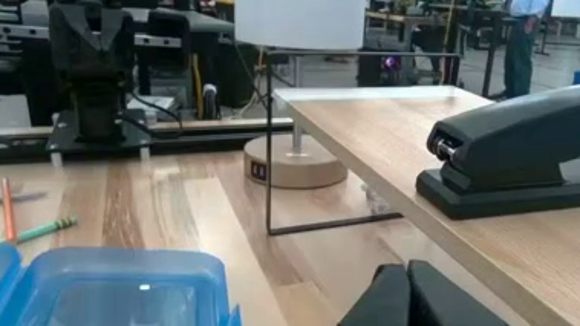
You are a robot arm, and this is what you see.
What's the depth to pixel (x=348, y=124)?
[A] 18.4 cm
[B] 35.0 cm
B
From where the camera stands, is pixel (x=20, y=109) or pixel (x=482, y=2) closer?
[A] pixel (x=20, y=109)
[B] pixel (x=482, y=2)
A
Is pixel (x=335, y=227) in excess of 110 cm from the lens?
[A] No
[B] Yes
A
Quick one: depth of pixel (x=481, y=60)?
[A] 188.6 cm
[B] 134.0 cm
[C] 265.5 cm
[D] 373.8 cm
D
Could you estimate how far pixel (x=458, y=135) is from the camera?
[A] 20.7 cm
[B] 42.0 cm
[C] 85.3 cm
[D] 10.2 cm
A
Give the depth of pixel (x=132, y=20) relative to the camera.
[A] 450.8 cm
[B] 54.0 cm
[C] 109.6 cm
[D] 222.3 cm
B
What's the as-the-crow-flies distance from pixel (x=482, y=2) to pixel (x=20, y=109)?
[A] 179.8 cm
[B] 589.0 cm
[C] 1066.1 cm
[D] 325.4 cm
D
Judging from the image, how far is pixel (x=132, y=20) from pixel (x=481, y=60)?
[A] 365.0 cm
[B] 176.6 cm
A
